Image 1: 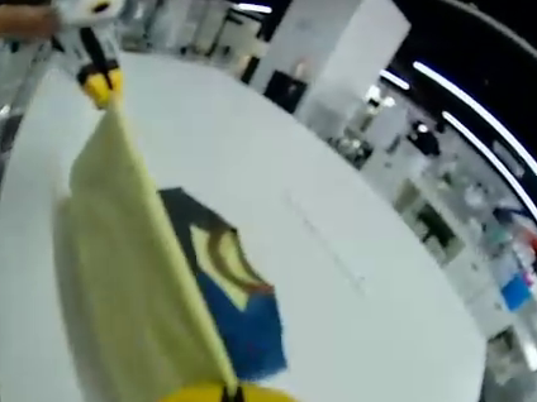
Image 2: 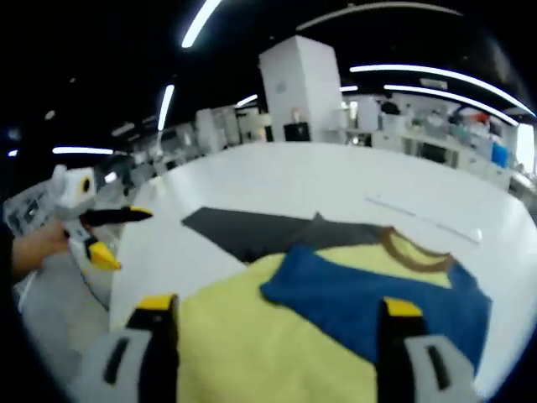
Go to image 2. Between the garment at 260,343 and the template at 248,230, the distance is 21.1 cm.
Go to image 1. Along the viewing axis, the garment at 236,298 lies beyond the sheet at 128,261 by 17.1 cm.
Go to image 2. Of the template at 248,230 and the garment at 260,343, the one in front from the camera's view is the garment.
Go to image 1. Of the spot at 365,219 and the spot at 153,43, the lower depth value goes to the spot at 365,219.
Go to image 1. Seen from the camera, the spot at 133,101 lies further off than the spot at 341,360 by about 38.1 cm.
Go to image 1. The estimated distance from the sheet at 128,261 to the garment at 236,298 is 20.0 cm.
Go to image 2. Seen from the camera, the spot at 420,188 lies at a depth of 37.1 cm.
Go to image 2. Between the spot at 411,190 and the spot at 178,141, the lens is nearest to the spot at 411,190.
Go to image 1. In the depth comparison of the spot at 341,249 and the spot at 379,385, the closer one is the spot at 379,385.
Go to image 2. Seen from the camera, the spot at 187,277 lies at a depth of 24.2 cm.
